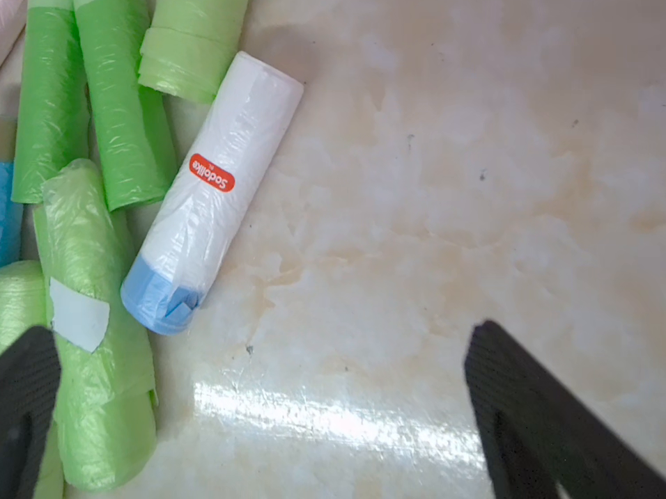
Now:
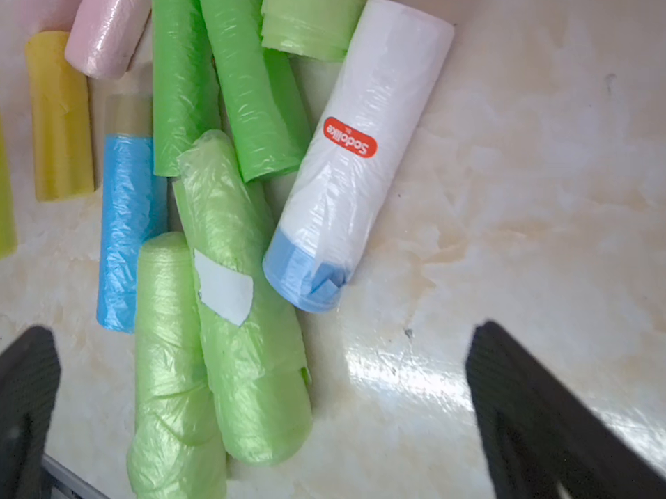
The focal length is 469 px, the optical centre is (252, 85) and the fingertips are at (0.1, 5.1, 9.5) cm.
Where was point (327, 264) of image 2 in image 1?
[183, 288]
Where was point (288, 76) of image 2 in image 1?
[160, 113]
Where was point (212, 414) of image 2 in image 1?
[55, 443]
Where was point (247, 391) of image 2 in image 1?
[95, 417]
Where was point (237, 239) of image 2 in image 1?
[97, 267]
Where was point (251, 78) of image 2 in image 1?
[124, 112]
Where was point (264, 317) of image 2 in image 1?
[118, 342]
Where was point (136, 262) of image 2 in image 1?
out of view
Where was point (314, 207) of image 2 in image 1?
[175, 235]
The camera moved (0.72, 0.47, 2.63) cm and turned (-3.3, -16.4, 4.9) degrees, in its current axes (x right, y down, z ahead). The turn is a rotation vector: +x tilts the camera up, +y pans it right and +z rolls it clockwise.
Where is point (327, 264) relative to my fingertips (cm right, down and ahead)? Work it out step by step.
In image 1: (183, 288)
Lens distortion: small
Corrected for the turn = (183, 288) rotated by (3.3, 16.4, -4.9) degrees = (334, 257)
Parallax in x = 334 - 327 = 7 px, too small to triangulate
Depth ≈ 22.4 cm
Right of the camera ≈ 3.6 cm
Down from the camera ≈ 7.9 cm
From the fingertips = (right, down, depth) - fingertips = (3.6, 7.9, 22.4) - (0.1, 5.1, 9.5) = (3.5, 2.8, 12.9) cm
Between the fingers? no
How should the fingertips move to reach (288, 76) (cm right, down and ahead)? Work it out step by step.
In image 1: (160, 113)
Lens distortion: small, but non-square pixels can throw off triangulation
Depth ≈ 26.5 cm
Right of the camera = (x - centre x) · depth / focal length = (288 - 252) · 26.5 / 469 = 2.0 cm
Down from the camera = (y - centre y) · depth / focal length = (76 - 85) · 26.5 / 469 = -0.5 cm
From the fingertips = (right, down, depth) - fingertips = (2.0, -0.5, 26.5) - (0.1, 5.1, 9.5) = (1.9, -5.6, 17.0) cm
Between the fingers? no
